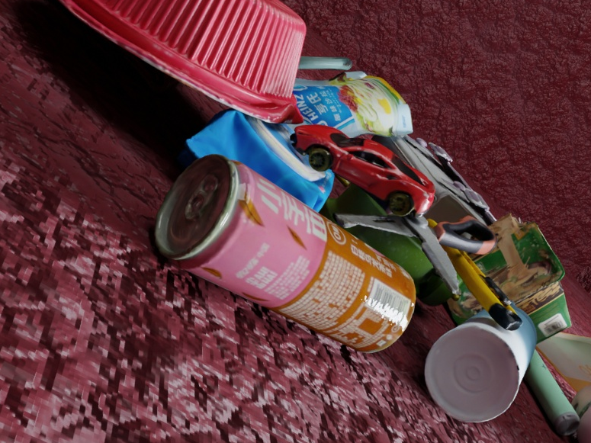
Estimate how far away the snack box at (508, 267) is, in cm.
74.0
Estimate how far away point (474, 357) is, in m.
0.526
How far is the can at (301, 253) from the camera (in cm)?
37.5
